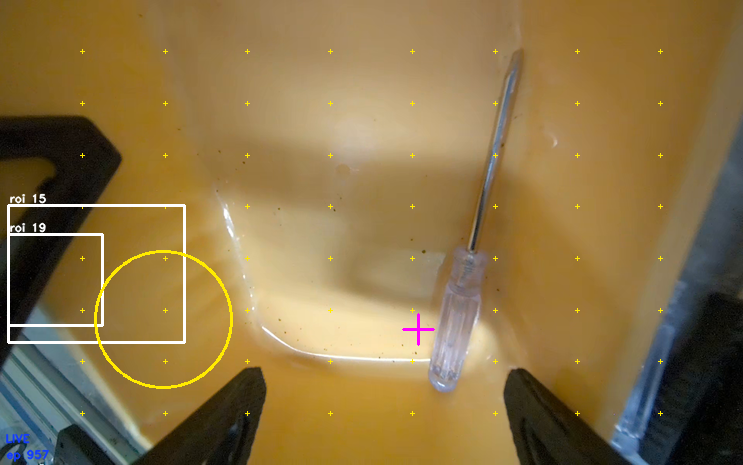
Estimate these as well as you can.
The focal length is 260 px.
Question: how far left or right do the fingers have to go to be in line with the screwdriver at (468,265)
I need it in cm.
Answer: Right by 4.3 centimeters

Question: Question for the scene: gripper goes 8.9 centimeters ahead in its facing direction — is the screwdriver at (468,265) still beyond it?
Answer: No

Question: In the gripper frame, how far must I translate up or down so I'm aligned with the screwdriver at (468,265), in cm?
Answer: Up by 1.8 centimeters

